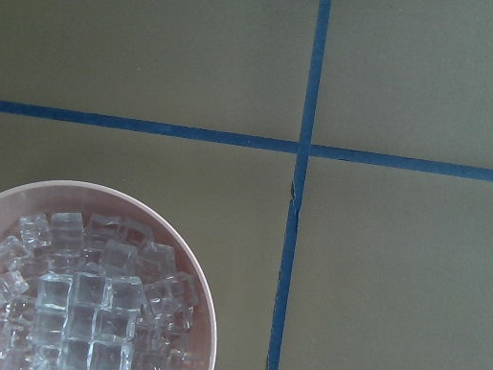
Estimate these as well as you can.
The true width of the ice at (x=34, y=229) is 0.021 m.
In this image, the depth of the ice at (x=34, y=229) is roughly 0.329 m.
